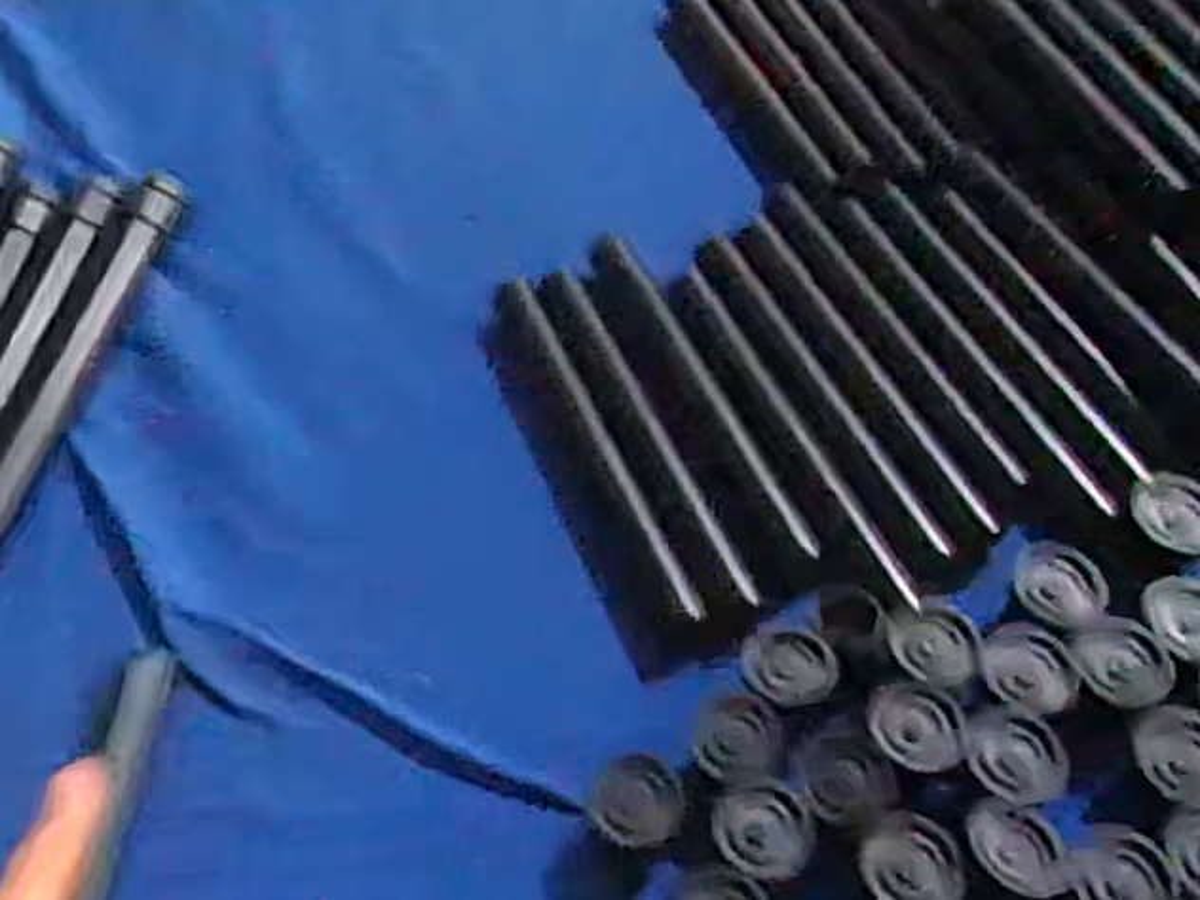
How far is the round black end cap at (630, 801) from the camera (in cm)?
42.7
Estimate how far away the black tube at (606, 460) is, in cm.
54.3
